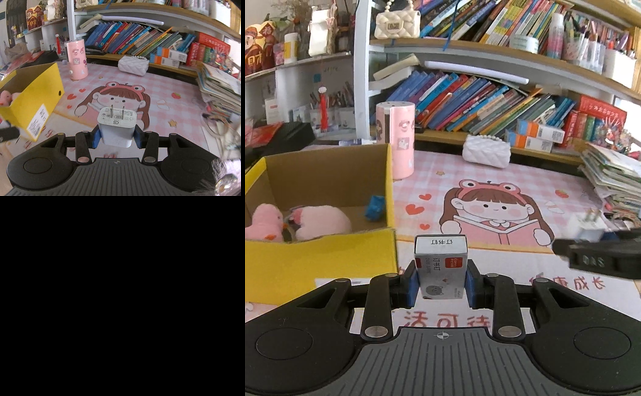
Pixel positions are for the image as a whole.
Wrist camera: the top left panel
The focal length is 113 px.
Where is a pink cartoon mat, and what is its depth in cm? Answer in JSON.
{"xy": [120, 96], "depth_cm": 35.1}
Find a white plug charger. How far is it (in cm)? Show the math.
Location: (117, 129)
Edge pixels: (98, 122), (134, 130)
Size in the image = √((134 − 98)² + (130 − 122)²) = 37 px
Real size ≈ 3.7 cm
Depth = focal length × real size / size in the image = 113 × 3.7 / 37 = 11.3 cm
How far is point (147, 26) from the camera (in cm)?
44.5
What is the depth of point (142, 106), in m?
0.314
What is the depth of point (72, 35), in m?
0.524
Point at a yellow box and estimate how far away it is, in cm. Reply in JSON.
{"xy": [37, 102], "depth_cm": 22.7}
